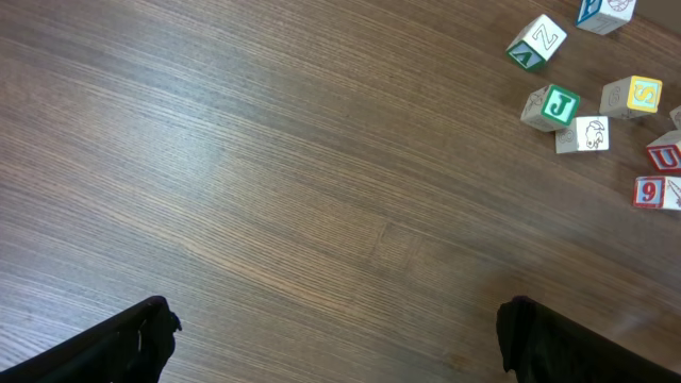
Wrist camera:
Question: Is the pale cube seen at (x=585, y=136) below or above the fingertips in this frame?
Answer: above

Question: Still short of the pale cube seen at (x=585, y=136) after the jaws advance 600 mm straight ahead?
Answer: no

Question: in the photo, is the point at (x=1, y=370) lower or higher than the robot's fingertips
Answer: lower

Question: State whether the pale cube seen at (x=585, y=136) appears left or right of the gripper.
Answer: right

